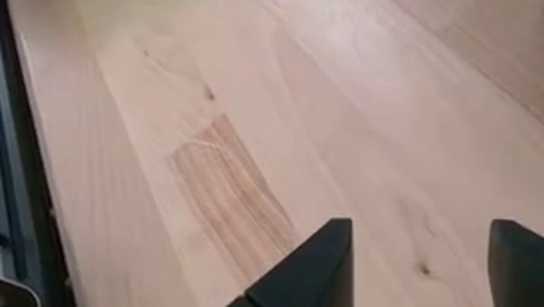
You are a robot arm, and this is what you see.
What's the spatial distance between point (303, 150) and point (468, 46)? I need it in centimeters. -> 8.0 centimeters
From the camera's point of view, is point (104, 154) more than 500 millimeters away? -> No
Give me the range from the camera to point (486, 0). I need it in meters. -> 0.242 meters
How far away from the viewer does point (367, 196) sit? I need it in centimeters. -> 22.0 centimeters
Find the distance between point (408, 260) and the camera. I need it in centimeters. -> 19.8 centimeters
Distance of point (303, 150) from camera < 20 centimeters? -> No
